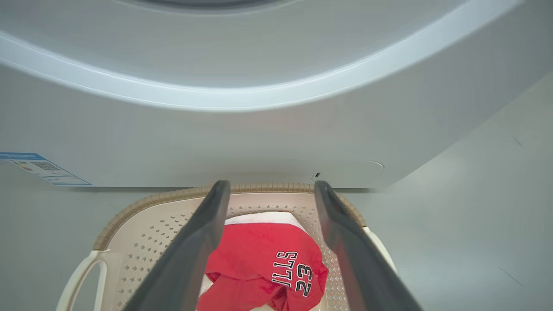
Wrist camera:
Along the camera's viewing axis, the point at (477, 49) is 14.7 cm out.
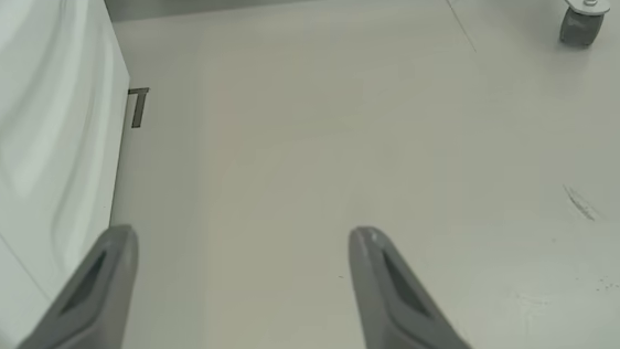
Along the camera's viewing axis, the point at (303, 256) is 52.0 cm out.
